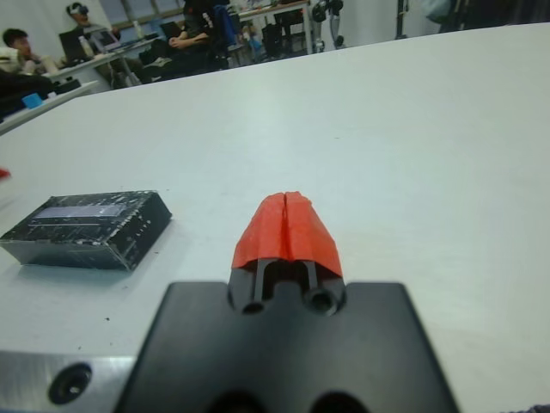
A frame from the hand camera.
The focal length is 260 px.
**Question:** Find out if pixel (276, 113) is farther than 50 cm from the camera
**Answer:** No

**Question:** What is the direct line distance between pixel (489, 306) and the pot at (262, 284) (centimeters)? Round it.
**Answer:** No pot in view, so I can't say.

